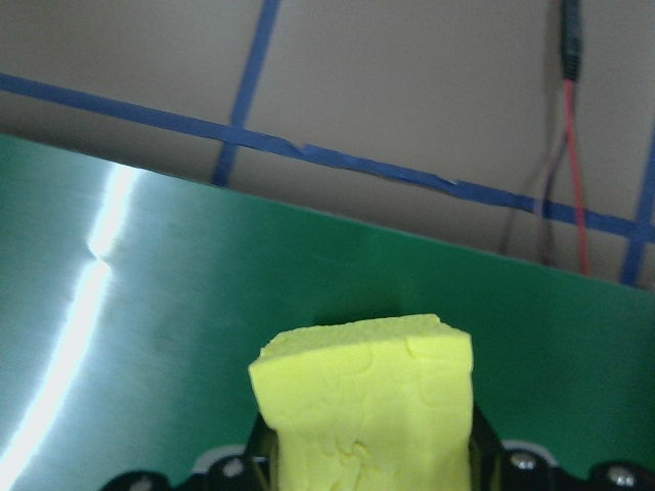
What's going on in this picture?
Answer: A gripper is holding a chunky yellow block in front of a shiny green surface, with blue lines and thin wires on a pale surface behind it.
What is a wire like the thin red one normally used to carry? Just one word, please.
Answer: Electricity
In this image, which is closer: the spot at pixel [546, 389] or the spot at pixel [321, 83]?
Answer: The spot at pixel [546, 389].
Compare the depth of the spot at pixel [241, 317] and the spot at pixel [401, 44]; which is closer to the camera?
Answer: The spot at pixel [241, 317].
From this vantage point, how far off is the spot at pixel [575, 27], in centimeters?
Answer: 26.6cm.
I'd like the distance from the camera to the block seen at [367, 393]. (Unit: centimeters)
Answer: 12.5cm.
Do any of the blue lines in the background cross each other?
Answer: Yes, they do.
